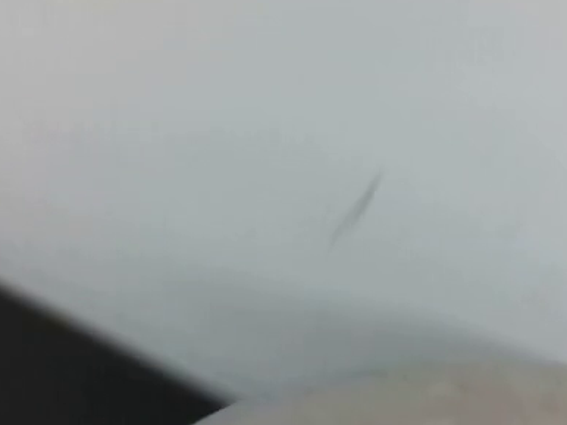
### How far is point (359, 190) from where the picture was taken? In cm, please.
24.7 centimetres

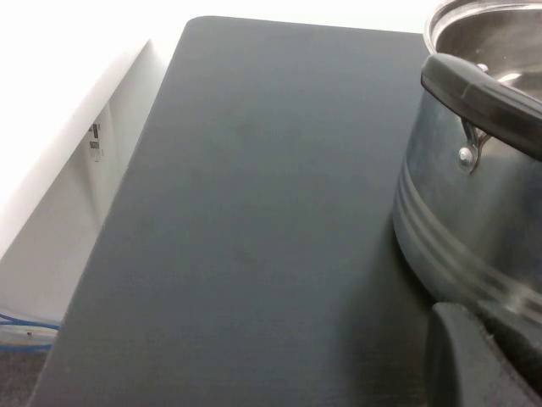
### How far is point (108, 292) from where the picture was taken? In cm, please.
32.1 centimetres

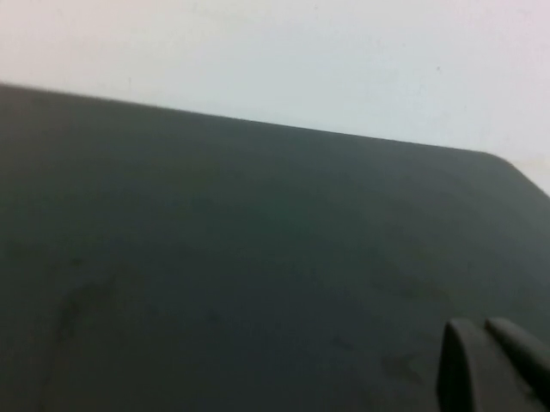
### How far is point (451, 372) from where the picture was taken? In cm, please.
10.9 centimetres

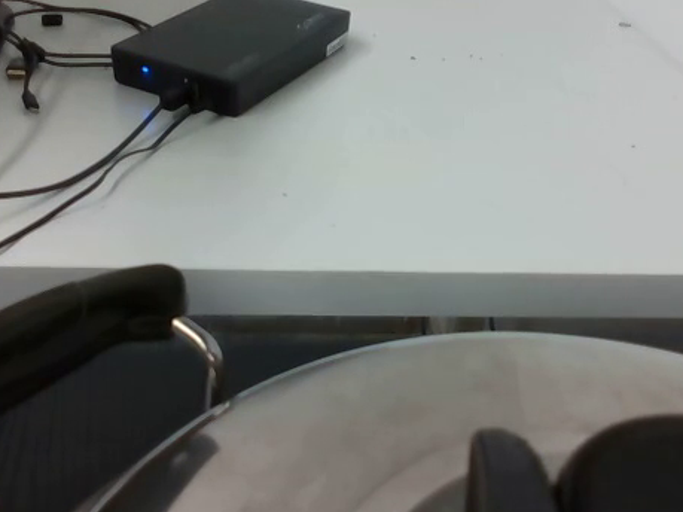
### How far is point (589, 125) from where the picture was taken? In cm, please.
67.3 centimetres

